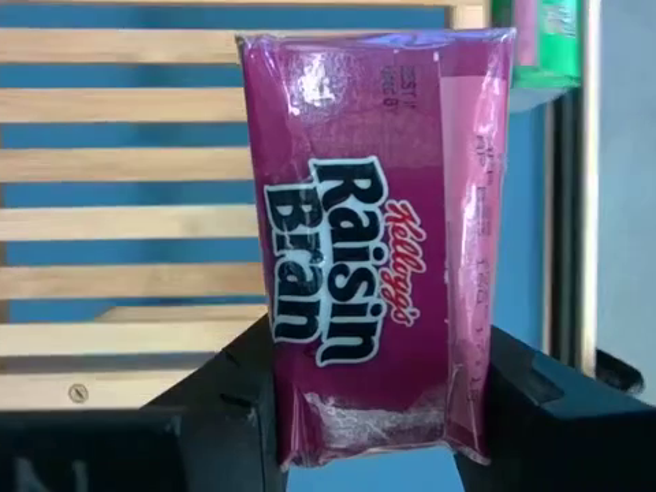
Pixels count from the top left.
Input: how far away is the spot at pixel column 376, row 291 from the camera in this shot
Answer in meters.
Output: 0.074 m
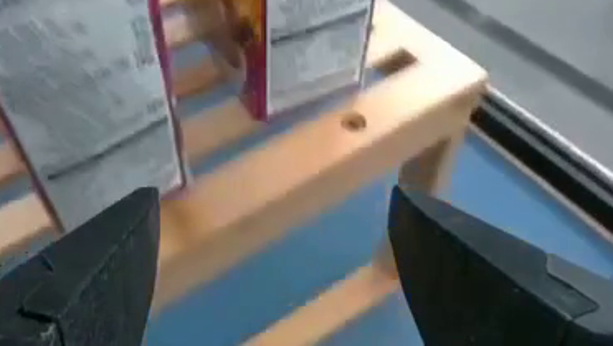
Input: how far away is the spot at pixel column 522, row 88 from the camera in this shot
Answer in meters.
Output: 1.789 m
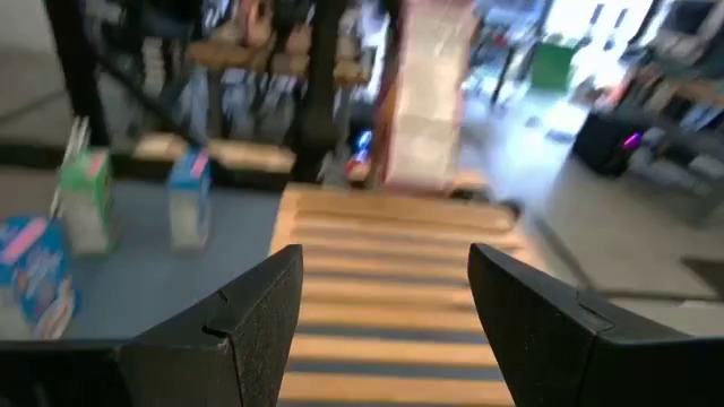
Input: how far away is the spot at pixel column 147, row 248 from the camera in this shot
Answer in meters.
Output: 0.552 m
